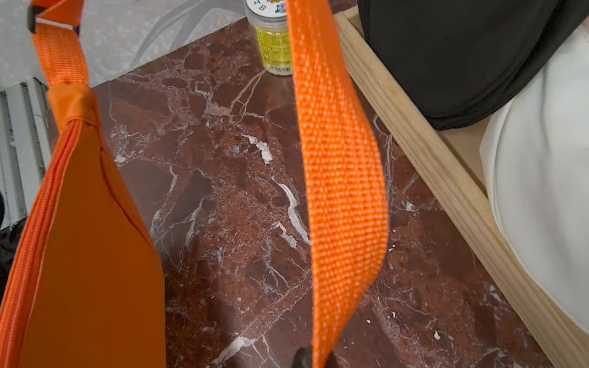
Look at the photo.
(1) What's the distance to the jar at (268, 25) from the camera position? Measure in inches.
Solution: I'd say 14.7 in.
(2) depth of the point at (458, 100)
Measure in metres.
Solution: 0.300 m.
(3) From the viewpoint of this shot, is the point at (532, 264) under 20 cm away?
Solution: No.
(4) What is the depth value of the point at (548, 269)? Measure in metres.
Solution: Looks like 0.229 m.
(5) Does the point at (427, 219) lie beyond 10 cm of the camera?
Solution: Yes.
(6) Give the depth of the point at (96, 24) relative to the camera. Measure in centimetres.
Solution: The camera is 47.0 cm from the point at (96, 24).
